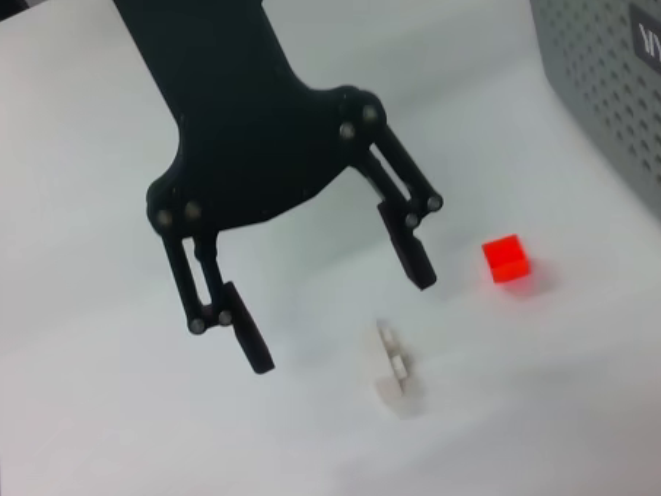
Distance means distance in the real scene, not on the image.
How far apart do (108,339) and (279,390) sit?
0.10 metres

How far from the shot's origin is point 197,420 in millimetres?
386

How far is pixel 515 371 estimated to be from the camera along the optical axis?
35.2cm

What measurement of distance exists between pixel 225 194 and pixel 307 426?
0.408 feet

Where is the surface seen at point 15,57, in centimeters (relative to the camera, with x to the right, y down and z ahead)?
(-24.1, -14.6, 67.1)

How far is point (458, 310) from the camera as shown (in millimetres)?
379

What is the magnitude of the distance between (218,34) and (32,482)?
0.24m

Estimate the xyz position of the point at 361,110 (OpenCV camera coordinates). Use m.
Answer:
(0.010, -0.044, 0.280)

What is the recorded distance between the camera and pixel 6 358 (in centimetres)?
45.2

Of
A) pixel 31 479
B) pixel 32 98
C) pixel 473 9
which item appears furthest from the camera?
pixel 32 98

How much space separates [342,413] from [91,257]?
19.2cm

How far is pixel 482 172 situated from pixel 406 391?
4.88 inches

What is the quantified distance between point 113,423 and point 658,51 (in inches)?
10.75

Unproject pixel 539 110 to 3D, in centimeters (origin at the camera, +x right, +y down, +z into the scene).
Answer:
(10.5, -6.9, 44.5)

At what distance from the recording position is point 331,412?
1.204 ft

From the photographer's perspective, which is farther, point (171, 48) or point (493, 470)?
point (493, 470)

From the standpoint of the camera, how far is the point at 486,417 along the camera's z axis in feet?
1.12

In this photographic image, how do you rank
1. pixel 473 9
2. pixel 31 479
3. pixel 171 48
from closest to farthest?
1. pixel 171 48
2. pixel 31 479
3. pixel 473 9

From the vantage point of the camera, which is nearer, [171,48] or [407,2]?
[171,48]

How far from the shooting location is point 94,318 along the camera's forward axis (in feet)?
1.48

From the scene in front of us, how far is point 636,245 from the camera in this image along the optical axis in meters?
0.37

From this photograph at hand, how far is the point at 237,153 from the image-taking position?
10.88 inches

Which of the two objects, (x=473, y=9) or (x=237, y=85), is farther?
(x=473, y=9)
